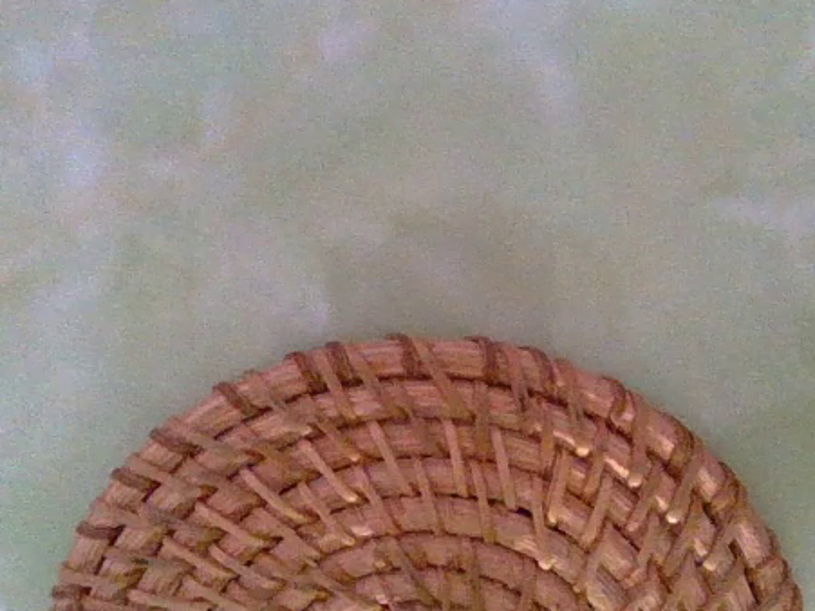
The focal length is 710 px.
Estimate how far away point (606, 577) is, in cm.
9.2
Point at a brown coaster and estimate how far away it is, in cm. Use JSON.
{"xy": [367, 507], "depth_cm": 9.3}
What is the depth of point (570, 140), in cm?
9.2
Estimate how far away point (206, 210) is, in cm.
9.2
